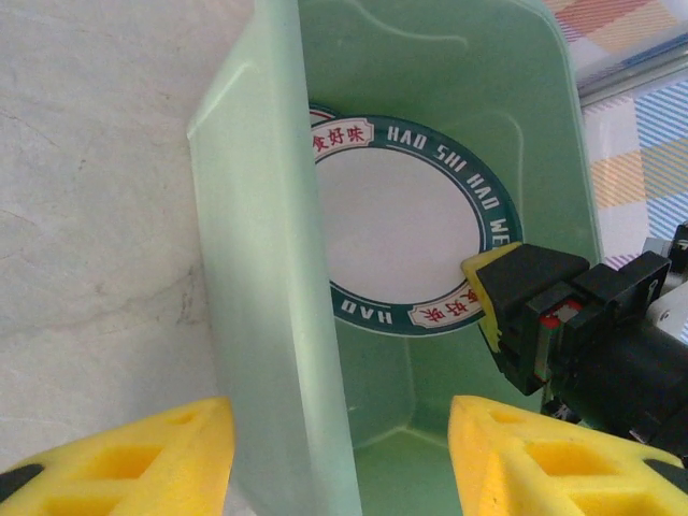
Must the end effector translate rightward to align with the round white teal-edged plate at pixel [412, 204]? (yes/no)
Yes.
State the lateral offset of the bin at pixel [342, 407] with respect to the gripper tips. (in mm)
right: 1
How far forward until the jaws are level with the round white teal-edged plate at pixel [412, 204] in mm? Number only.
205
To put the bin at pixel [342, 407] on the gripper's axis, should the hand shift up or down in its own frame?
down
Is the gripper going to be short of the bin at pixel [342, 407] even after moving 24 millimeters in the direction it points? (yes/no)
Yes.
